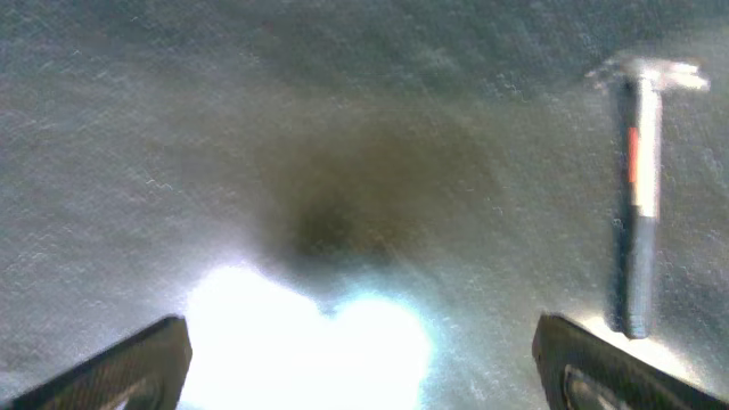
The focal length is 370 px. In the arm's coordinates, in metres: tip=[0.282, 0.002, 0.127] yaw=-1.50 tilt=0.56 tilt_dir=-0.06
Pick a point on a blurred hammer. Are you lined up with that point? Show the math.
Blurred hammer: at (638, 194)
Going straight down, the gripper lands at: (348, 272)
Offset right in the picture ~ 0.187 m
Offset up in the picture ~ 0.053 m
Picture right, in the arm's axes = (cos(yaw), sin(yaw)) = (cos(-1.50), sin(-1.50)) = (0.071, -0.997)
Picture up, in the arm's axes = (-sin(yaw), cos(yaw)) = (0.997, 0.071)
Move = offset right * picture right + offset up * picture up = 0.187 * (0.071, -0.997) + 0.053 * (0.997, 0.071) = (0.066, -0.183) m
New position = tip + move = (0.282, 0.002) + (0.066, -0.183) = (0.348, -0.181) m
Length of the move = sqrt(0.066**2 + (-0.183)**2) = 0.195 m
Lined up (within 0.02 m)? 0.195 >= 0.02, so no
